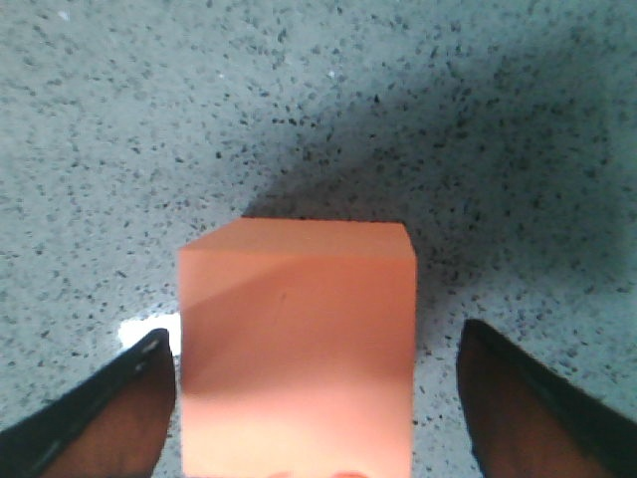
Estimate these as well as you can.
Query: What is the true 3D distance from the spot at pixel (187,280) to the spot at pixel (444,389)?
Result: around 11.0 cm
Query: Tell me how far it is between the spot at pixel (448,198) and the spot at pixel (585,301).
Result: around 6.0 cm
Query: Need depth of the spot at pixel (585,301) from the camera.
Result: around 17.2 cm
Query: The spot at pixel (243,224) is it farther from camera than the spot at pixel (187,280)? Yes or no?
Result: yes
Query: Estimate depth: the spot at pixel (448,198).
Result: around 17.2 cm
